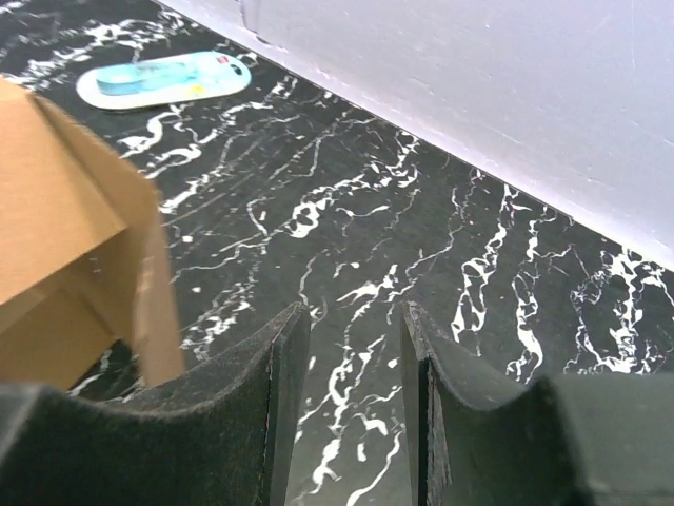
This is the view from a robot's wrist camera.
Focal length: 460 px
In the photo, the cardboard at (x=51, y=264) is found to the left of the gripper.
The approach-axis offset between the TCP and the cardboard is 2 centimetres.
